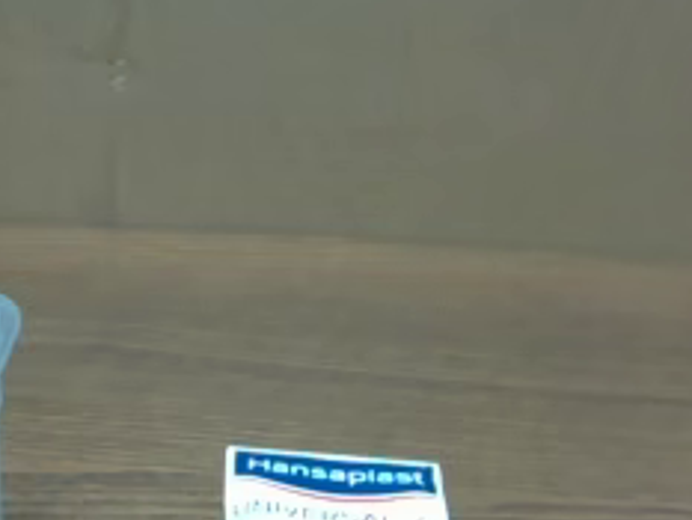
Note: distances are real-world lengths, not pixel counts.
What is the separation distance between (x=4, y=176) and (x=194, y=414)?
0.26 m

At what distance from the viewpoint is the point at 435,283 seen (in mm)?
594

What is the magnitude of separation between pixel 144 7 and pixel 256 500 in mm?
351

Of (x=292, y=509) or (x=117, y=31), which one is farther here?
(x=117, y=31)

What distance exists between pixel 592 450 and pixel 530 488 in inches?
1.78

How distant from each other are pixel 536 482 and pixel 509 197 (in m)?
0.25

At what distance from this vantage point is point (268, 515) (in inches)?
12.76

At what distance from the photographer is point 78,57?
0.58 metres

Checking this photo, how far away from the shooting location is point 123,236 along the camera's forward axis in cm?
61.6

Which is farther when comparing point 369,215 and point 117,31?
point 369,215

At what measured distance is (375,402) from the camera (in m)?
0.47

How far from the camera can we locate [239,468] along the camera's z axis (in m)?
0.34

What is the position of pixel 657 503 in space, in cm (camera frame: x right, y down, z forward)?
(12.4, 10.0, 42.2)

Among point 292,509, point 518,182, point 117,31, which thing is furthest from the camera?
point 518,182

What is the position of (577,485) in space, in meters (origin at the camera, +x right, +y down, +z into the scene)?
(0.095, 0.095, 0.428)

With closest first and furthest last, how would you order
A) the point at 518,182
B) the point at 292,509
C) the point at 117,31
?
1. the point at 292,509
2. the point at 117,31
3. the point at 518,182

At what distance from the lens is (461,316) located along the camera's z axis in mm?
557

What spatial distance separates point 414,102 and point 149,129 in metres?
0.17

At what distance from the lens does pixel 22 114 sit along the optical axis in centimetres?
59.4

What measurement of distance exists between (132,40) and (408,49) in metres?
0.17

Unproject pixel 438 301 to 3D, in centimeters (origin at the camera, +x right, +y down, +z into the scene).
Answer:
(4.9, 2.4, 57.0)

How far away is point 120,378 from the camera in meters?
0.47

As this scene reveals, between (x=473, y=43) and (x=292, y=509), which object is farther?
(x=473, y=43)
